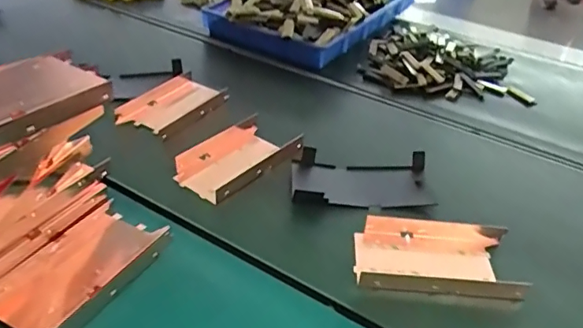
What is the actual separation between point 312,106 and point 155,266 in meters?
0.487

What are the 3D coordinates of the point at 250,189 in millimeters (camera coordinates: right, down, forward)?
(-52, 32, 648)

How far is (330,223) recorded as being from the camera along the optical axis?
615mm

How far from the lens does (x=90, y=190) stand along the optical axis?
0.549m

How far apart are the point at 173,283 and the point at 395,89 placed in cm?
49.8

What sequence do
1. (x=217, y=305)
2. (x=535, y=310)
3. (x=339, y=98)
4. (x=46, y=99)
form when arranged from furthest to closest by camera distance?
(x=339, y=98), (x=535, y=310), (x=217, y=305), (x=46, y=99)

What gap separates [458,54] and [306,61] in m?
0.266

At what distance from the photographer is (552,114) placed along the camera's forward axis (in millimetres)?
806

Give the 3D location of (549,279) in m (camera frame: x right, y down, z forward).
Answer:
(0.309, 0.138, 0.614)

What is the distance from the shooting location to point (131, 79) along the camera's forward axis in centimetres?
78.2

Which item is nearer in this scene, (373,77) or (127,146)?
(127,146)

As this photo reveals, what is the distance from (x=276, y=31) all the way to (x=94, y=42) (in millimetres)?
340

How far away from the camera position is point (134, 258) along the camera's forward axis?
51.0 cm

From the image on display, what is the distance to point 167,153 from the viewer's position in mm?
738

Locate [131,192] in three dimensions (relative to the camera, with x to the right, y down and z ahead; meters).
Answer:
(-0.180, 0.032, 0.576)

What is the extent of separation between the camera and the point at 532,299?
61.6 cm

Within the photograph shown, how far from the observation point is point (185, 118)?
71.9cm

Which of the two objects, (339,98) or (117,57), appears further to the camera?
(117,57)

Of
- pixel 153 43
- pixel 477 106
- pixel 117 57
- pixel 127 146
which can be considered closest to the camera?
pixel 127 146

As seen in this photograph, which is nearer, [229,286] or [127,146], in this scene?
[229,286]

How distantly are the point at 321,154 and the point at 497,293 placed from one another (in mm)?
538

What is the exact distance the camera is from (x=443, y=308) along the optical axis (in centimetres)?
51.7

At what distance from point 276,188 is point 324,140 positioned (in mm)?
340
